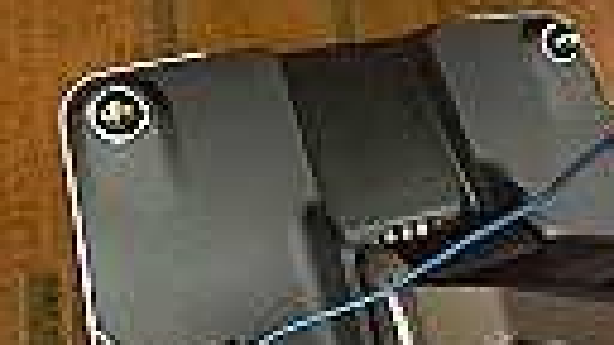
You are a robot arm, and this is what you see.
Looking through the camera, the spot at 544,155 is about 510 mm away.
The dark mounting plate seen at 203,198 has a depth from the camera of 423 mm.
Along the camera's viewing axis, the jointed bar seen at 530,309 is 245 mm out.
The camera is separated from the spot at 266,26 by 785 mm.
